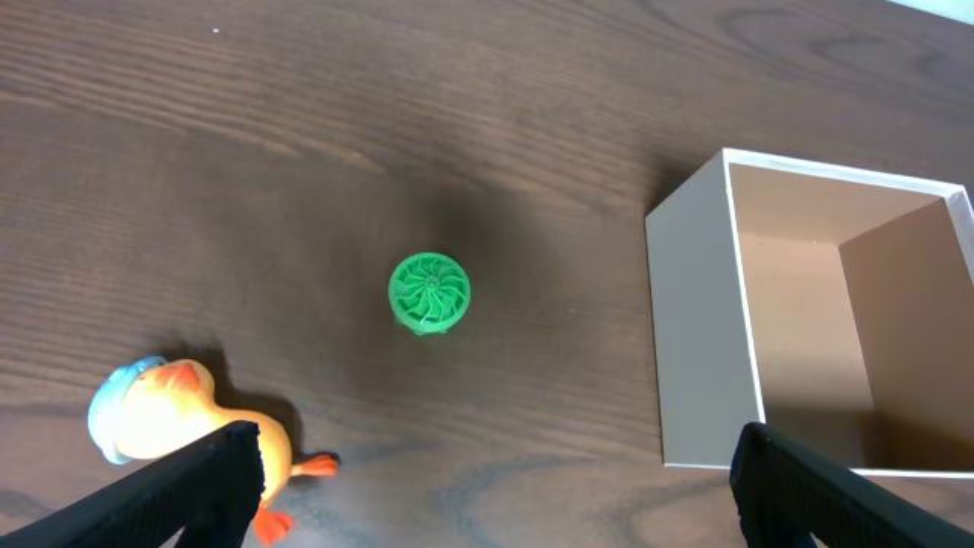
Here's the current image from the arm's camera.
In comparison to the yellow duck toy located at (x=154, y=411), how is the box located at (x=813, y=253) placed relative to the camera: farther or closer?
farther
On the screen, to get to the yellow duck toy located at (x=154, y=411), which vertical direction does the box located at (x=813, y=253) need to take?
down
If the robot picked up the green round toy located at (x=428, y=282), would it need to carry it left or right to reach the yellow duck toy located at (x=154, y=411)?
left
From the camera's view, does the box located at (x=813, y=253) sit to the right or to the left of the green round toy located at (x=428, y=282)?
right
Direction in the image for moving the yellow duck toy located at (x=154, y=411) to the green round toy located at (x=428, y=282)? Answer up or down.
up
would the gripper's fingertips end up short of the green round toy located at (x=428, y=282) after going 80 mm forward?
Yes.
